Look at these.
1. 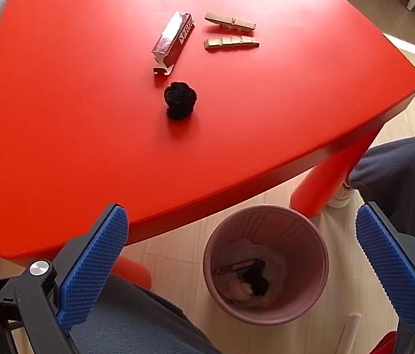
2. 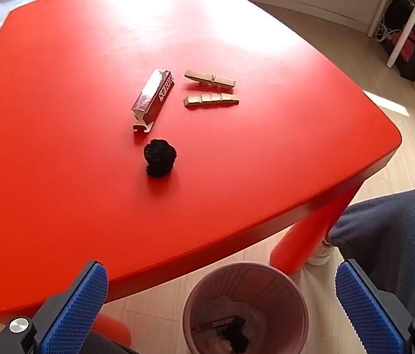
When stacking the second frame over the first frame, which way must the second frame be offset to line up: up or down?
up

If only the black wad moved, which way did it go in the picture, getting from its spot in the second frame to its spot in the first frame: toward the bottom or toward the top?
toward the top

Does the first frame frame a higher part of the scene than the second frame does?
no

